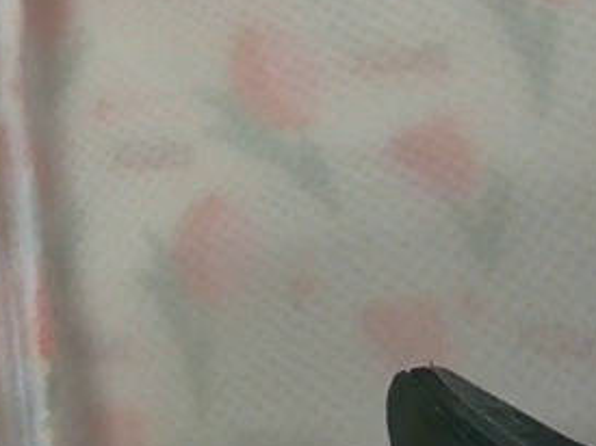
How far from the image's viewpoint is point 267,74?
0.762ft

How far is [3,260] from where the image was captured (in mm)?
241

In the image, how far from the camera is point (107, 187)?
237mm

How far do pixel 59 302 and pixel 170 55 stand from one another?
0.226ft

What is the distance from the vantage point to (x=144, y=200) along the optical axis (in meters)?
0.23

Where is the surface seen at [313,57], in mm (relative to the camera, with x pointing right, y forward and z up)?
(3, 230, 39)

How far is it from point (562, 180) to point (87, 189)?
113 millimetres

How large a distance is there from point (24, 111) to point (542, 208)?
133 mm

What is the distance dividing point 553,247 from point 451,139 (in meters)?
0.03

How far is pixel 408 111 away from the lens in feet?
0.73

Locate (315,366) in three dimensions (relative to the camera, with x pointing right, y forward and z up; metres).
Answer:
(0.003, 0.218, -0.033)

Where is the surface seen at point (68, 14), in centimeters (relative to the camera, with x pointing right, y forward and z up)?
(-6.2, 24.8, 5.6)

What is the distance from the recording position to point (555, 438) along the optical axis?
0.366 ft

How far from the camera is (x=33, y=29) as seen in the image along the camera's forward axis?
0.25m

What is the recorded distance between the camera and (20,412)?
23.3 cm

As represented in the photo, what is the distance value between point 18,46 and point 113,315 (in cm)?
8.0

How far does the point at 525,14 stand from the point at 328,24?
0.146 ft

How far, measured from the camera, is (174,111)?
0.776ft
